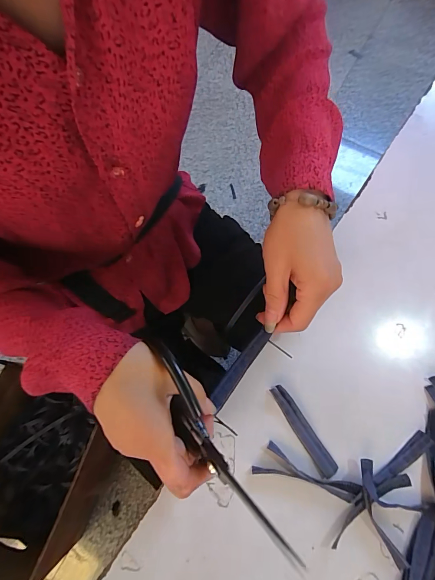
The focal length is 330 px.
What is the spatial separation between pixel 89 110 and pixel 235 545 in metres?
0.360

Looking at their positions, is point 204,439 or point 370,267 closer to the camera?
point 204,439

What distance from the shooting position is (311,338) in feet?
1.081

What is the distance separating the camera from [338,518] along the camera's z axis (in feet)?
0.920

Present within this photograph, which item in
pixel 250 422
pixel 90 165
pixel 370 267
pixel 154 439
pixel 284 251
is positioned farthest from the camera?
pixel 370 267

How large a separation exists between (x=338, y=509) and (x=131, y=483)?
0.907 meters

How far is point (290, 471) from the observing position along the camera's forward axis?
0.293 m

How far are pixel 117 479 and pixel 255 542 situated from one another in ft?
2.894

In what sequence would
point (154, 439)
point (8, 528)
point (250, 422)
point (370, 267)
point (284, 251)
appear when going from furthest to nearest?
point (8, 528) > point (370, 267) > point (250, 422) > point (284, 251) > point (154, 439)

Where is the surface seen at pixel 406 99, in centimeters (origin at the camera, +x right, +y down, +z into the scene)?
(82.2, -82.9, 141.5)

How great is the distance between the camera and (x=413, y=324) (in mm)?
333

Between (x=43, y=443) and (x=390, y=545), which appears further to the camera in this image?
(x=43, y=443)

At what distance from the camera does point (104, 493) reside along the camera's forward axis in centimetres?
98.5

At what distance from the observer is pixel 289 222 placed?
277 mm

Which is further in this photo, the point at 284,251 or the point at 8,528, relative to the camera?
the point at 8,528

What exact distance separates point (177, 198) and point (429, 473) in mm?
442

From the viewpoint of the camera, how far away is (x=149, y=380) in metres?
0.242

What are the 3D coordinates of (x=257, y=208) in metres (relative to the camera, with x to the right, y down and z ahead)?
(0.159, -0.321, 1.286)

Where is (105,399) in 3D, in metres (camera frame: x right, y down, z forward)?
(-0.082, 0.080, 0.237)

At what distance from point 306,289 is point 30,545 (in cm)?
103.9

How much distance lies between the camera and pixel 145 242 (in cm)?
44.4

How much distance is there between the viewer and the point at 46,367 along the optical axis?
0.239 m

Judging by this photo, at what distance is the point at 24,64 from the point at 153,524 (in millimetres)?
350
